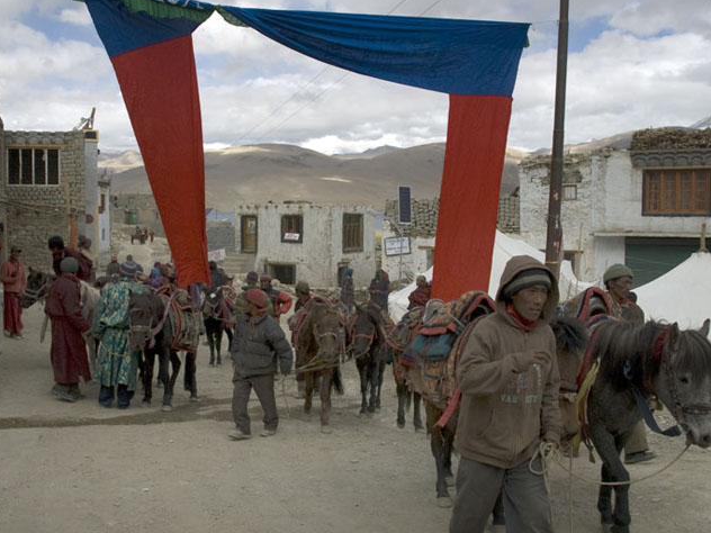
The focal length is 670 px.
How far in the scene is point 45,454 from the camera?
575 cm

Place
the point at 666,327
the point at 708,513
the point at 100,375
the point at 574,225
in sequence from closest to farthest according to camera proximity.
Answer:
1. the point at 666,327
2. the point at 708,513
3. the point at 100,375
4. the point at 574,225

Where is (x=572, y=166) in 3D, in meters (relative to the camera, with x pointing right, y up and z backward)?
(7.41, 3.40, -22.52)

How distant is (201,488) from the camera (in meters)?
5.14

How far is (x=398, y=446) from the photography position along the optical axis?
6.79 metres

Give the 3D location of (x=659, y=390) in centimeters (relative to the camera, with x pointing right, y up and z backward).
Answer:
(182, -74, -391)

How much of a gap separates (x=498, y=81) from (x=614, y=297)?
7.95 feet

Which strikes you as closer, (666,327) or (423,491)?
(666,327)

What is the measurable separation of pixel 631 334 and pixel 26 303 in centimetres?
773

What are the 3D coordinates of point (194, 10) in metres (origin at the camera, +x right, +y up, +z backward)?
(-1.50, 2.38, -6.29)

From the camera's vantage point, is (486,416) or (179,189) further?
(179,189)

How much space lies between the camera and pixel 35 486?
4.99 m

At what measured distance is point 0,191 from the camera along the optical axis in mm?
22792

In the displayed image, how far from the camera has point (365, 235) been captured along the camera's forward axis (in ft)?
107

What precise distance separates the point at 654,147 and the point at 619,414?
777 inches

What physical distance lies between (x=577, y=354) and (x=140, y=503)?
3.18 metres

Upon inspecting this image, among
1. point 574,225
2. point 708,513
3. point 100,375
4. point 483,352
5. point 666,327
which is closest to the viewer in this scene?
point 483,352

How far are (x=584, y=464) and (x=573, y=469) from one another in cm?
33

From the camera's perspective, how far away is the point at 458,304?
4600 millimetres

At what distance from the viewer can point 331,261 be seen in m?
30.3

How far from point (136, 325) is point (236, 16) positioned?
3.51 metres

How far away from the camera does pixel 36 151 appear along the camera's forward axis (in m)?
24.1

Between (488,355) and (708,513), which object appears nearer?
(488,355)
